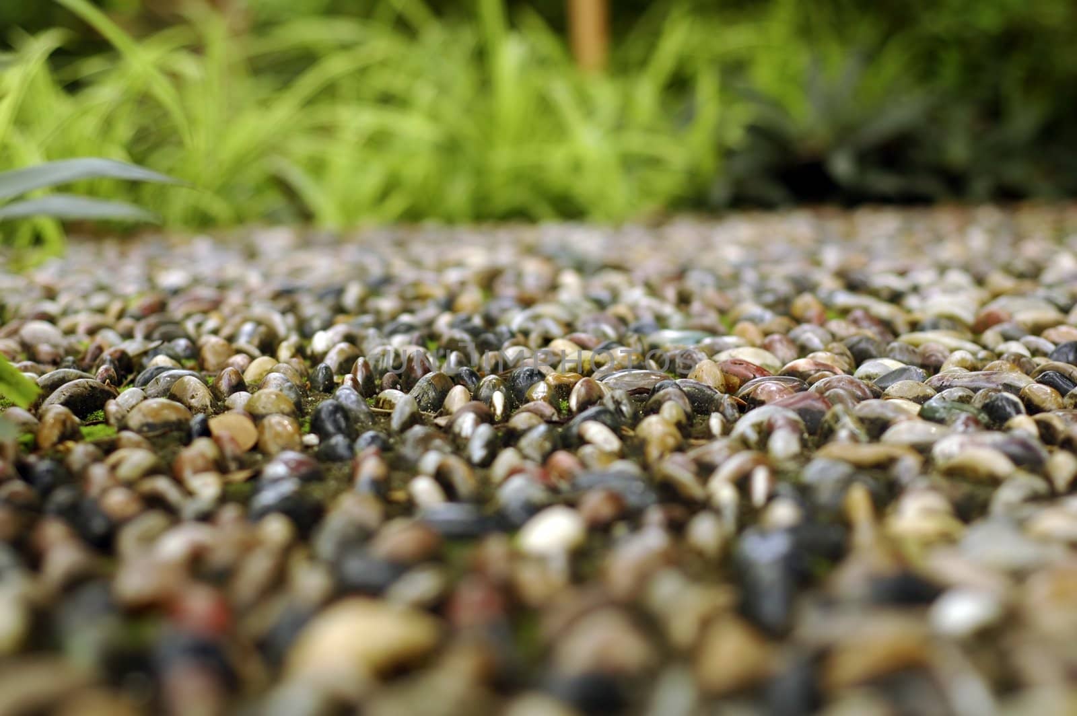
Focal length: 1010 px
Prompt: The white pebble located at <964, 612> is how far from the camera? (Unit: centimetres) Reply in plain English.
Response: 34.1 centimeters, roughly.

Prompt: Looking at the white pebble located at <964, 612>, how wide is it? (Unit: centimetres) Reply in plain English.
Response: Close to 1.7 centimeters.

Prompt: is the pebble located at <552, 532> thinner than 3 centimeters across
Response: yes

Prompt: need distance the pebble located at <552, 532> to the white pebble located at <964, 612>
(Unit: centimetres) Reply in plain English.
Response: About 15.1 centimeters.

